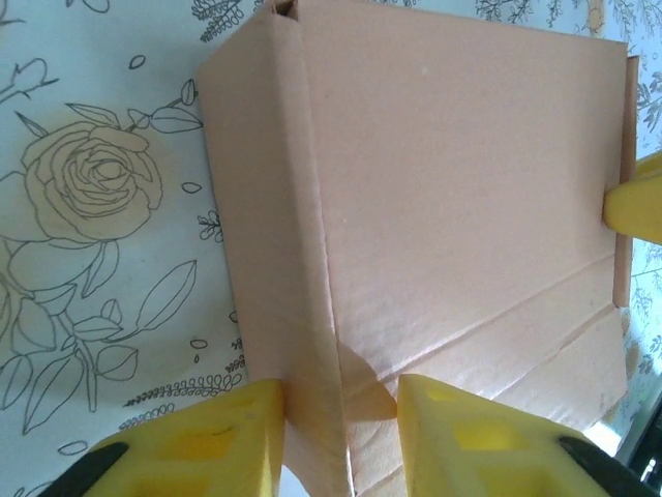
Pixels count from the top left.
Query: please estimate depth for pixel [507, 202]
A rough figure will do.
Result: Approximately 113 millimeters.
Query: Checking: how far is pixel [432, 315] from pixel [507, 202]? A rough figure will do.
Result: Approximately 41 millimeters.
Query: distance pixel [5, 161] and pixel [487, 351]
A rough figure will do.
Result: Approximately 124 millimeters.
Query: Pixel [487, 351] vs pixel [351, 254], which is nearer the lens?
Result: Pixel [351, 254].
